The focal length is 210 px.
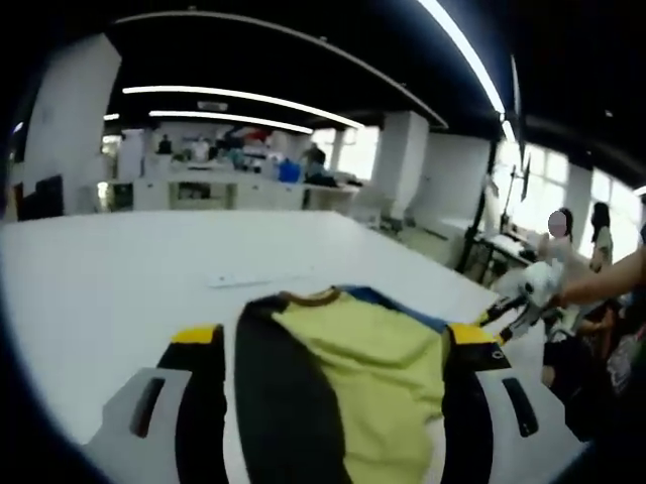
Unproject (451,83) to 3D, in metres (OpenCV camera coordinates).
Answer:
(1.866, -2.384, 2.304)

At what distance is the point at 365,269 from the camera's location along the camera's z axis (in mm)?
591

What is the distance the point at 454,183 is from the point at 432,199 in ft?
2.119

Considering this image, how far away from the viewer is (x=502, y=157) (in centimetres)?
313.6

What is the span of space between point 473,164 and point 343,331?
4719 mm

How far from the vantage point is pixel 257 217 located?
0.887 meters

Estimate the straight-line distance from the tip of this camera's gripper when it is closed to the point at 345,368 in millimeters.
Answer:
176

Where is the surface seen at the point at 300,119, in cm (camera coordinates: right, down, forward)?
(-90.6, -334.9, 546.6)

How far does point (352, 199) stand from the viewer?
275.7cm

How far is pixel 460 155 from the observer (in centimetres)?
381.1

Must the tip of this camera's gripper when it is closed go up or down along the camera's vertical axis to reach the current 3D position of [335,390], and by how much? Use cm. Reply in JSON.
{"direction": "down", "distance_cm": 14.3}

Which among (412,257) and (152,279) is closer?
(152,279)

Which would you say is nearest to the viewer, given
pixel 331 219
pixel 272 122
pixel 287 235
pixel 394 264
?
pixel 394 264

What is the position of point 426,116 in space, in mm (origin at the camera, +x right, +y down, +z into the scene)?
(2030, -2571, 3761)

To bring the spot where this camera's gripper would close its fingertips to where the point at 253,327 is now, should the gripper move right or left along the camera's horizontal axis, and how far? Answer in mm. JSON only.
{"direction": "left", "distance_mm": 116}

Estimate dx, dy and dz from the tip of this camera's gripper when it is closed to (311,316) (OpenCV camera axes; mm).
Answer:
(-33, 88, 229)

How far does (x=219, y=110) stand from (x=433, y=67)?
16.972 feet

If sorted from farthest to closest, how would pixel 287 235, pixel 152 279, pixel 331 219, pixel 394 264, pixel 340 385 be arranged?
1. pixel 331 219
2. pixel 287 235
3. pixel 394 264
4. pixel 152 279
5. pixel 340 385

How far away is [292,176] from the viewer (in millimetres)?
2513

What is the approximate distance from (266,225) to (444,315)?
680mm

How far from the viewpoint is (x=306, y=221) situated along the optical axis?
0.966m

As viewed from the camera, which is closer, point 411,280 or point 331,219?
point 411,280

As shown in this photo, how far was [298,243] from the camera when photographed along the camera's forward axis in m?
0.684

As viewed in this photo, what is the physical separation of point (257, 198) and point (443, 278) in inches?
79.71

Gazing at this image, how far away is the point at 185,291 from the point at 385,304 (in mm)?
407

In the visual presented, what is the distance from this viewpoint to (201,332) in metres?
0.083
